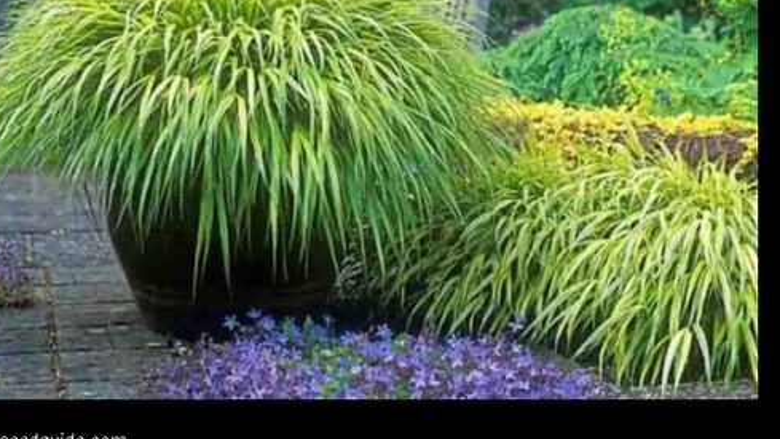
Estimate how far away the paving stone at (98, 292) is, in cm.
416.4
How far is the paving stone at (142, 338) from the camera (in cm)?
365.8
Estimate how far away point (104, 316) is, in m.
3.90
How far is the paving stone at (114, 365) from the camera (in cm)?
344.0
